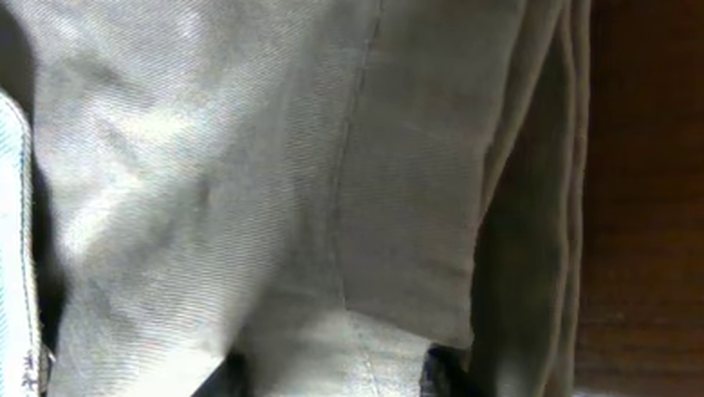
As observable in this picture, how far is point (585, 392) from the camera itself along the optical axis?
0.09m

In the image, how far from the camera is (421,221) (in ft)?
0.27

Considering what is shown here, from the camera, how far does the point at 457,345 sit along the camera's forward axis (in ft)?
0.29

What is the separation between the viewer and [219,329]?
10.1 cm

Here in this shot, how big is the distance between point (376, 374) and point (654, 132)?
0.176ft

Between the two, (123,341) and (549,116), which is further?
(123,341)

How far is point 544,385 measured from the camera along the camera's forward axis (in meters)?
0.09

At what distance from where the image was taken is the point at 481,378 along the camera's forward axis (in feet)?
0.29

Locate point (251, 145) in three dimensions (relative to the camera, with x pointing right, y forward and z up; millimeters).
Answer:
(-15, 88, 8)

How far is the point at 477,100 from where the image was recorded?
7.5cm

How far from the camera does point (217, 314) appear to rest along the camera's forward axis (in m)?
0.10

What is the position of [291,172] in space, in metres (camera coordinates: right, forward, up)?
(-0.009, 0.087, 0.004)

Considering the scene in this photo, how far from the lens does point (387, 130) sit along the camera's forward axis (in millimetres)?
80

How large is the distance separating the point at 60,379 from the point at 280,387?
52mm

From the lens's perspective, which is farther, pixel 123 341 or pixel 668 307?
pixel 123 341

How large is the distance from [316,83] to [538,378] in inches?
2.09

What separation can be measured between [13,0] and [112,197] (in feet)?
0.12

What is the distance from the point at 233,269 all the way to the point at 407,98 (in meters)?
0.04

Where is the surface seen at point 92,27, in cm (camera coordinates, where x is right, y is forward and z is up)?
(-4.1, 9.0, 2.7)

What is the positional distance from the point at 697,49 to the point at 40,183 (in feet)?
0.34

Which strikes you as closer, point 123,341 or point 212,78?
point 212,78
